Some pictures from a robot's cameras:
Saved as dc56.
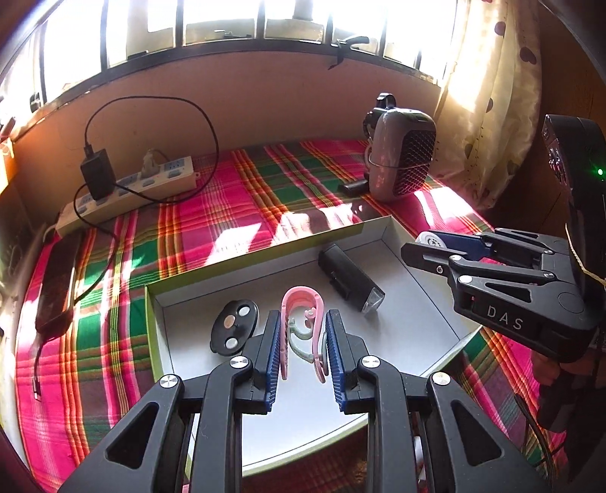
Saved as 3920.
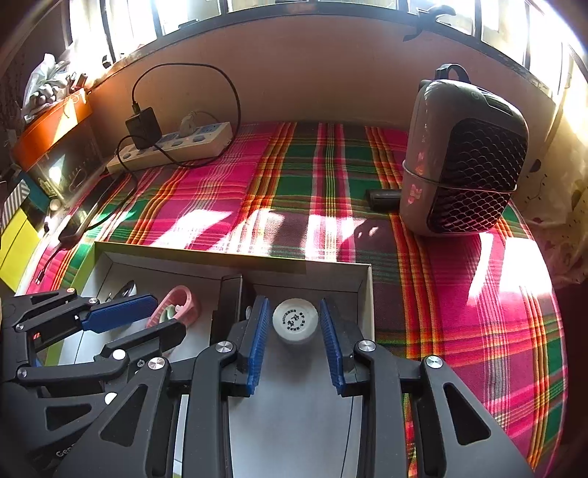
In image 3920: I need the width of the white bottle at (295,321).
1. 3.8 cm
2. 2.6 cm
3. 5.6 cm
2. 2.6 cm
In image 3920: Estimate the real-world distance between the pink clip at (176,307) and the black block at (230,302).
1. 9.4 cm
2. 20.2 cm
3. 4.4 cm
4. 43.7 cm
3. 4.4 cm
